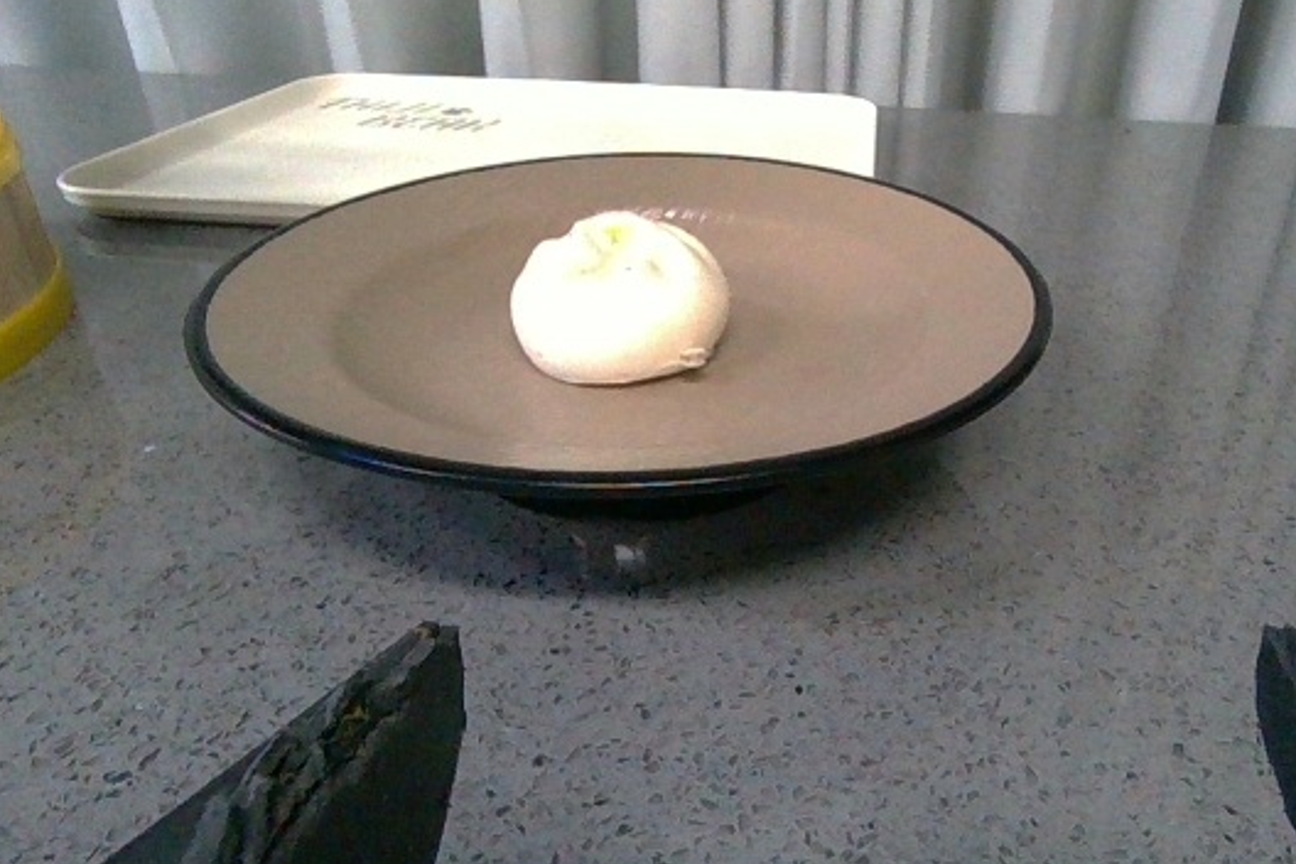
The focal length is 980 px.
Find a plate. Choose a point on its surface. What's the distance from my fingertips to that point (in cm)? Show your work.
Where the fingertips would meet: at (836, 653), depth ≈ 10.0 cm
Plate: at (357, 337), depth ≈ 26.1 cm
Ahead = object depth − fingertip depth = 26.1 − 10.0 = 16.1 cm
Right of the fingertips ≈ -11.6 cm
Down from the fingertips ≈ -4.8 cm
Straight-line distance = √(ahead² + right² + down²) = √(16.1² + (-11.6)² + (-4.8)²) = 20.4 cm
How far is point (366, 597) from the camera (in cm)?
22.2
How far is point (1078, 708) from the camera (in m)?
0.197
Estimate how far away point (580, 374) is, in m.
0.256
